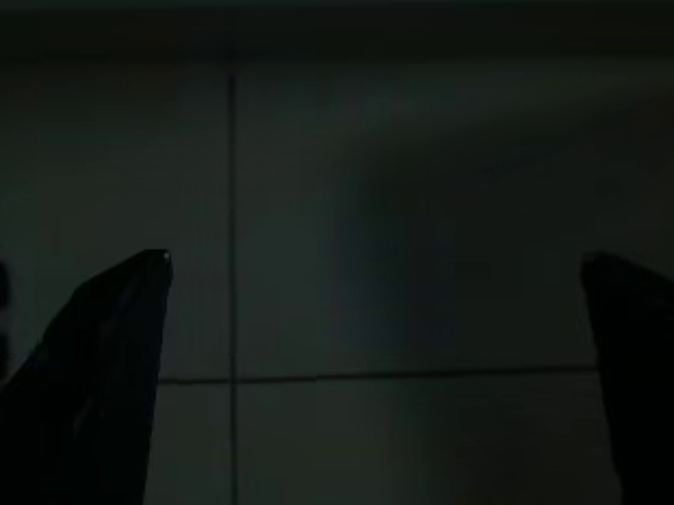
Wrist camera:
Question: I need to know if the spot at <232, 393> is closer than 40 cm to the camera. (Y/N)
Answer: N

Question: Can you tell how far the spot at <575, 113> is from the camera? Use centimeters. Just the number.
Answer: 78.3

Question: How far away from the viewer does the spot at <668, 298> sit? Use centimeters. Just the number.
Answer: 9.3

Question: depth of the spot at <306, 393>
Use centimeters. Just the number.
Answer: 67.7

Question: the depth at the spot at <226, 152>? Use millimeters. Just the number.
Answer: 718

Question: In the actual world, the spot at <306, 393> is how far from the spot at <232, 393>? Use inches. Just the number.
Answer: 2.2

